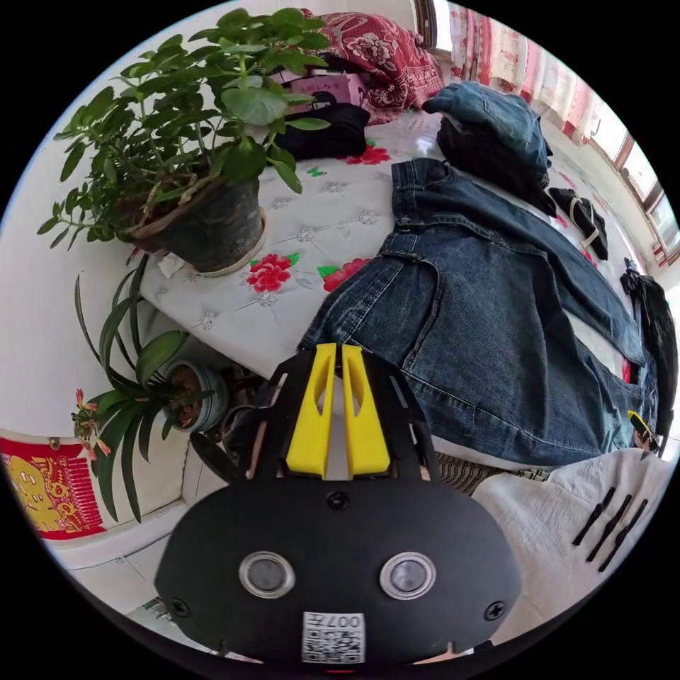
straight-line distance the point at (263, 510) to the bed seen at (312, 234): 39.3cm.
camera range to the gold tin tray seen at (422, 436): Can't see any gold tin tray.
